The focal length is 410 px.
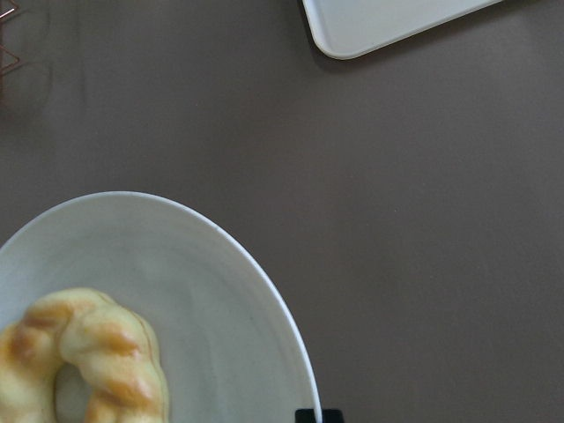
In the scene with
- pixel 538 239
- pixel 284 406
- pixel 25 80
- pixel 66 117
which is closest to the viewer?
pixel 284 406

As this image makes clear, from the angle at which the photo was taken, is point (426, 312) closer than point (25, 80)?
Yes

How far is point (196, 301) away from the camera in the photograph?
0.639ft

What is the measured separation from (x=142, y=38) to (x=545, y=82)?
16.40 inches

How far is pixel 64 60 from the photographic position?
0.51 metres

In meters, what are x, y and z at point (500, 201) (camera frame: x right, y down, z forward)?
(0.172, -0.007, 0.321)

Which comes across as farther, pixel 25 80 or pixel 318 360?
pixel 25 80

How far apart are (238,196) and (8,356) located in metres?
0.23

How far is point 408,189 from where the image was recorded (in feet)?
1.13

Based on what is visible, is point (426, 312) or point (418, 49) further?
point (418, 49)

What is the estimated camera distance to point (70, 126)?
0.48 metres

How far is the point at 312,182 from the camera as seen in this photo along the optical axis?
1.225 feet

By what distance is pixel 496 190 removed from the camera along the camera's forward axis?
324 millimetres

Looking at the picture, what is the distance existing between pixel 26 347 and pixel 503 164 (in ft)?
1.12

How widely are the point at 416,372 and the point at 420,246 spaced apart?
0.321 feet

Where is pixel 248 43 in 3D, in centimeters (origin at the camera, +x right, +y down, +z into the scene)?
(-3.6, -17.5, 42.8)

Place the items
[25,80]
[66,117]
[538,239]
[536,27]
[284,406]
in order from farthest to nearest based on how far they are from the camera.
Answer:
[25,80] → [66,117] → [536,27] → [538,239] → [284,406]

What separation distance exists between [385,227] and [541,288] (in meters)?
0.12

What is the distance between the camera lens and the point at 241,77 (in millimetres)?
421

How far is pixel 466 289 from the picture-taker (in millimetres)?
315

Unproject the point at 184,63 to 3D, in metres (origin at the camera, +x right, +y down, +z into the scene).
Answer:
(-0.109, -0.162, 0.449)

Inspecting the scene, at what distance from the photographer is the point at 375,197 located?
35.2 centimetres
